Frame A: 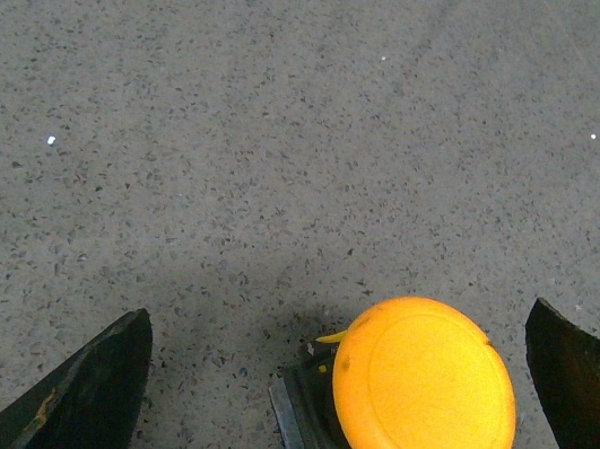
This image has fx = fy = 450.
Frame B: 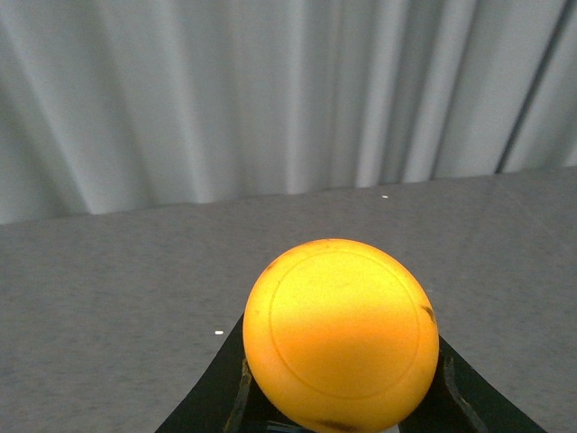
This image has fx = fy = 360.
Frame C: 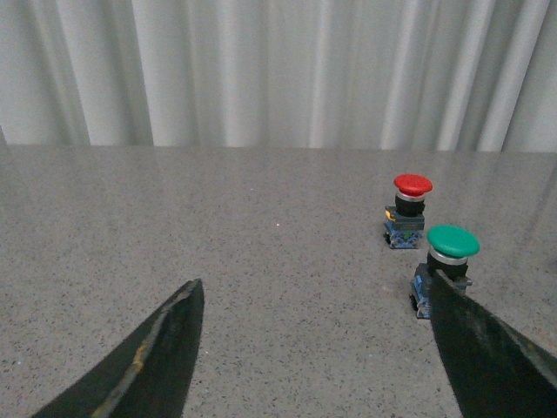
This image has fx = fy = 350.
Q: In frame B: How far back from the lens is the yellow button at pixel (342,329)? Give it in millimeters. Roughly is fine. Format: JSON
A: {"value_mm": 67}
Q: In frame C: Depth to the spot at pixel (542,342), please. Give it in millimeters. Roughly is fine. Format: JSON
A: {"value_mm": 273}
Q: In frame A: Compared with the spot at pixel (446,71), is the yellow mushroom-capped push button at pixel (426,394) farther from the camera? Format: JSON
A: {"value": false}
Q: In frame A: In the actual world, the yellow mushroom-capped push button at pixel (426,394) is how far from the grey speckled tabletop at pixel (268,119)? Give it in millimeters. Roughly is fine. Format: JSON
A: {"value_mm": 154}
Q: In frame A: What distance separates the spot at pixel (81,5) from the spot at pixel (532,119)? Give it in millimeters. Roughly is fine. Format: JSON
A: {"value_mm": 252}
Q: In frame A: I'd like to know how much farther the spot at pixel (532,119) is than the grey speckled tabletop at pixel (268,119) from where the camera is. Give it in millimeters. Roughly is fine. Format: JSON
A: {"value_mm": 59}
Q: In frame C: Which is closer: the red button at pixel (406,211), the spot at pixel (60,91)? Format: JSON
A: {"value": "red button at pixel (406,211)"}
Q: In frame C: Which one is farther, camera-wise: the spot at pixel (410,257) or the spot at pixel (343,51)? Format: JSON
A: {"value": "spot at pixel (343,51)"}
